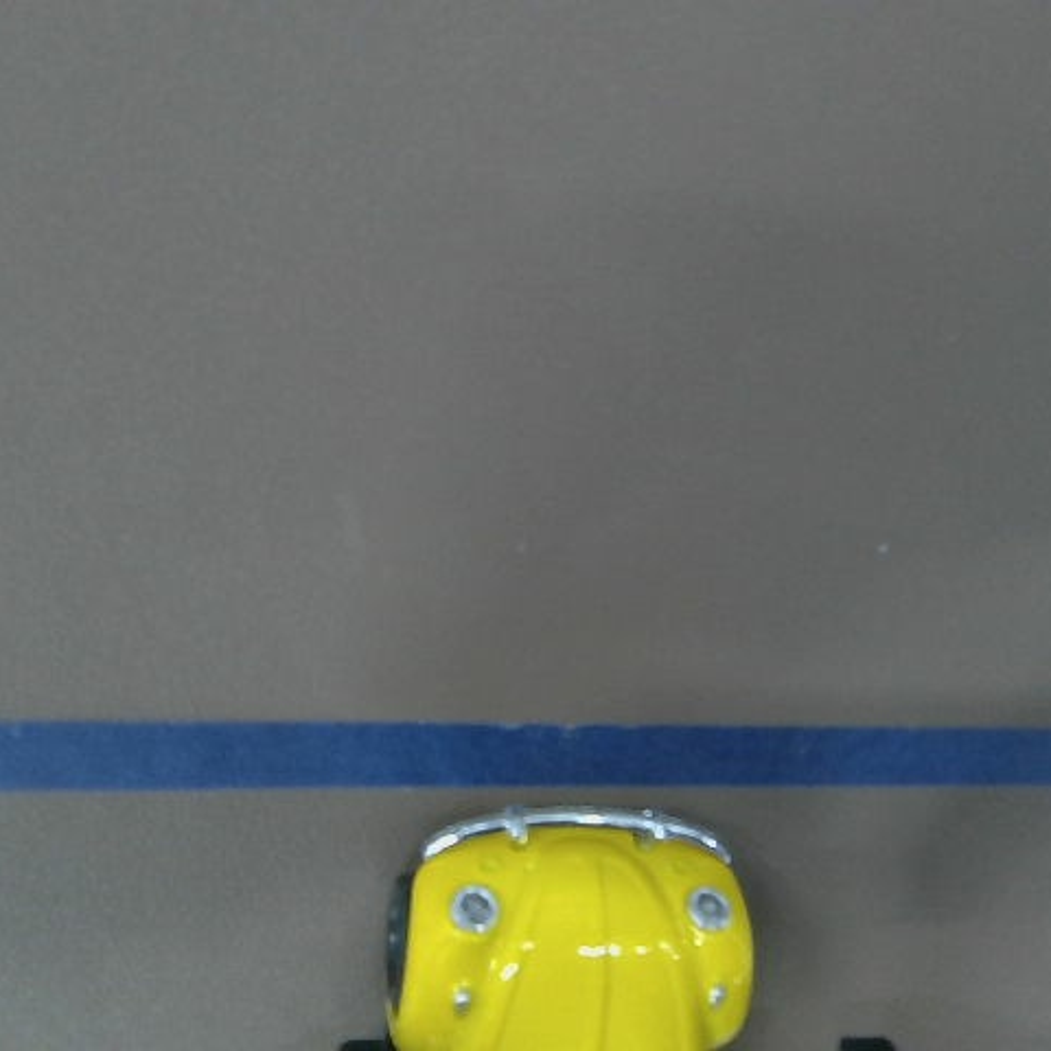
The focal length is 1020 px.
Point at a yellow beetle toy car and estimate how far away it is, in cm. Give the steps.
Location: (557, 929)
Edges: (388, 928), (749, 928)
Span in pixels = 749 − 388 = 361 px
Actual span ≈ 5.0 cm
Distance from the camera = focal length × actual span / span in pixels = 1020 × 5.0 / 361 = 14.1 cm
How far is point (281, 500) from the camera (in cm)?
13.0
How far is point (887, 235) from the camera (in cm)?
13.5
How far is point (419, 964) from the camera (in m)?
0.134
